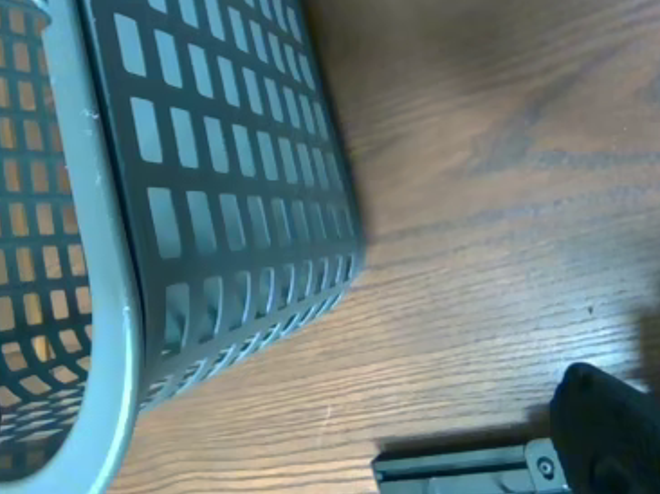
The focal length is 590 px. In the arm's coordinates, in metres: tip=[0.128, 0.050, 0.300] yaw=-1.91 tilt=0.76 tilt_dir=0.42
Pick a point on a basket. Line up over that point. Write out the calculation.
Basket: at (139, 134)
Spot straight below the gripper: (547, 276)
Error right in the image: about -0.086 m
Error up in the image: about 0.058 m
Image right, in the arm's axes = (cos(yaw), sin(yaw)) = (cos(-1.91), sin(-1.91)) = (-0.333, -0.943)
Image up, in the arm's axes = (-sin(yaw), cos(yaw)) = (0.943, -0.333)
Move = error right * image right + error up * image up = -0.086 * (-0.333, -0.943) + 0.058 * (0.943, -0.333) = (0.083, 0.062) m
Goal = tip + move = (0.128, 0.050) + (0.083, 0.062) = (0.211, 0.112) m
Distance to move = sqrt(0.083^2 + 0.062^2) = 0.104 m
Lined up to begin with (within 0.02 m)? 0.104 >= 0.02, so no
